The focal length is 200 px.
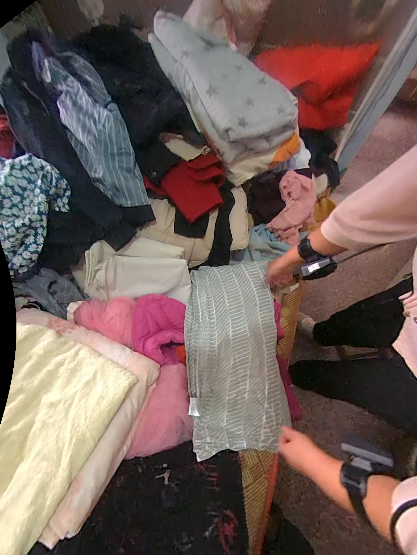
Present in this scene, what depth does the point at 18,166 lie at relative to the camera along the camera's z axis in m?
0.55

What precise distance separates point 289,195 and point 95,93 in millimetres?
680

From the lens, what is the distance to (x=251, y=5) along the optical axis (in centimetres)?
73.9

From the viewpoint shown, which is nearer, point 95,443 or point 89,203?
point 95,443

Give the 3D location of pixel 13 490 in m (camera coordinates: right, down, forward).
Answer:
(-0.324, 0.355, 0.329)

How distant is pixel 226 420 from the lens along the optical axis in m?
0.53

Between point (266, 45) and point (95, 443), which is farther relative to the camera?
point (266, 45)

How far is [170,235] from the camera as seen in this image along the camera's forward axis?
0.63m

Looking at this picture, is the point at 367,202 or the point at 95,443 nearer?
the point at 367,202

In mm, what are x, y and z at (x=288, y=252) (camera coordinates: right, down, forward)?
(211, -65, 520)

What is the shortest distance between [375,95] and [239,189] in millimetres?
719

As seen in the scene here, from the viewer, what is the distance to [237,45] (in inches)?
30.65

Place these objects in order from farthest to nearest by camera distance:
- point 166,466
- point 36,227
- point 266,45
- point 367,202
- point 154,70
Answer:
point 266,45 > point 154,70 > point 36,227 > point 166,466 > point 367,202

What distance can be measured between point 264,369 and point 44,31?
3.878ft

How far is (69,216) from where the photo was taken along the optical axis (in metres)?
0.59

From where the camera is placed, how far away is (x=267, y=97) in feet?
2.03

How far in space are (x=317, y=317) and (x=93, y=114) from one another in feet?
4.16

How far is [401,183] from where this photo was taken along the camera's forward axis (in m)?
0.28

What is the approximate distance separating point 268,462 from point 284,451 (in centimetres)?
25.3

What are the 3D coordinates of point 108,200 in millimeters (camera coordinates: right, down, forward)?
(-290, -224, 571)

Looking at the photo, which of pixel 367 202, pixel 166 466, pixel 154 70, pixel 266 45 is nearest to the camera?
pixel 367 202

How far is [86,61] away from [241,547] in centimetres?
138.0

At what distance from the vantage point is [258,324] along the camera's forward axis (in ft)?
2.07
